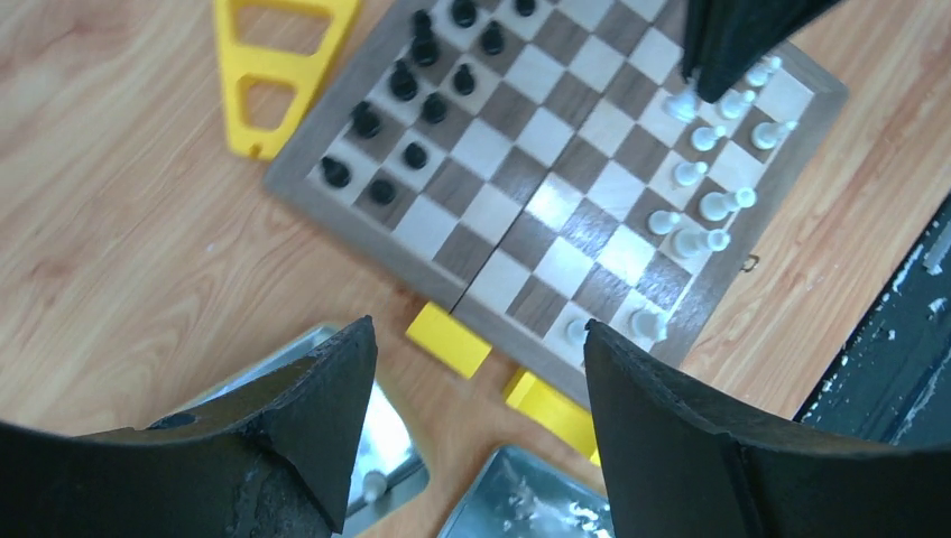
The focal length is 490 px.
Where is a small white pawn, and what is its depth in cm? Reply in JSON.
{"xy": [767, 135], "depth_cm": 32.4}
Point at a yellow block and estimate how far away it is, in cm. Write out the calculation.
Pixel: (441, 335)
Opposite edges: (417, 317), (480, 364)
Size in the image = sqrt((480 - 417)**2 + (364 - 317)**2) = 79 px
Actual size ~ 4.9 cm
Depth = focal length * actual size / size in the image = 490 * 4.9 / 79 = 30.4 cm
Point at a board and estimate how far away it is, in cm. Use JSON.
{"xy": [509, 234], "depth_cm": 30.9}
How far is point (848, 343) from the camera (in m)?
0.358
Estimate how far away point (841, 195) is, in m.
0.361
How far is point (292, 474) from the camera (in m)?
0.083
